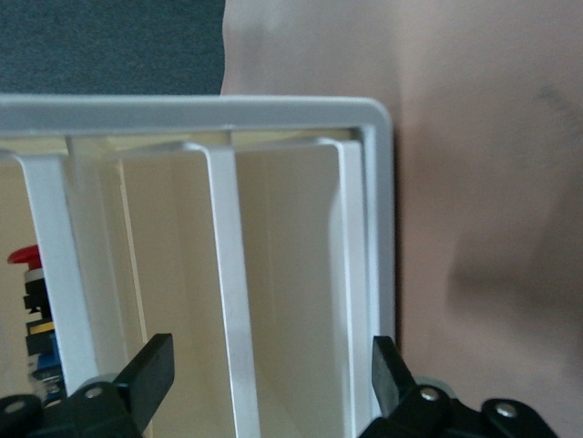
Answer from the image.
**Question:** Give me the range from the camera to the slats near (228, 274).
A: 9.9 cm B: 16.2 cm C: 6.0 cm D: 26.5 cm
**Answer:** B

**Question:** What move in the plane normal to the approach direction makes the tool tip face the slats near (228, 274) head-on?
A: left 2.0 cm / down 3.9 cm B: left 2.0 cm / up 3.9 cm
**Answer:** B

